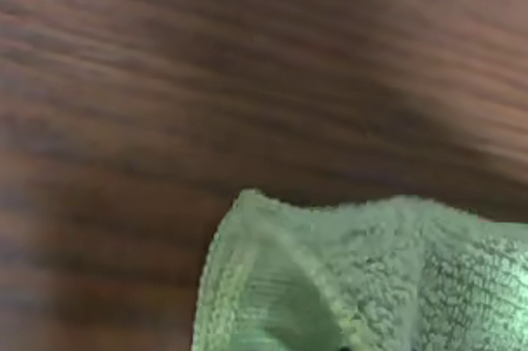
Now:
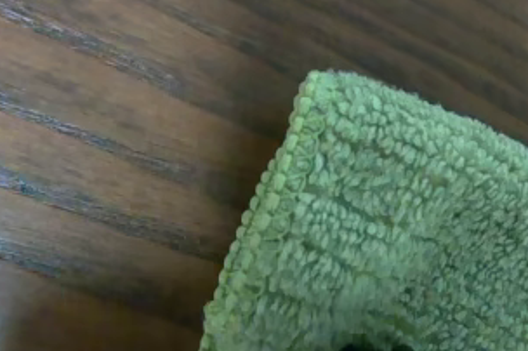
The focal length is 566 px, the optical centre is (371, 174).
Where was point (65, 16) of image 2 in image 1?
[41, 137]
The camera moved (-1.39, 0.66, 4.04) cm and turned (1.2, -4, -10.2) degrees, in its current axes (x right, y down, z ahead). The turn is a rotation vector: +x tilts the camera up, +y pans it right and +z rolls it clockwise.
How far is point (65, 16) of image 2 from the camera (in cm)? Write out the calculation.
Match in image 1: (41, 137)
Lens distortion: small
With the camera's turn undone = (41, 137) rotated by (-1.2, 4, 10.2) degrees = (103, 98)
Parallax in y = 98 - 16 = 82 px
Pixels from centre = 98 - 174 = -76 px
Depth = (focal length · move down - pixels from centre · move ahead) / parallax = (566 · 0.66 - (-76) · 4.04) / 82 = (373.56 - (-307.04)) / 82 = 680.6 / 82 = 8.3 cm
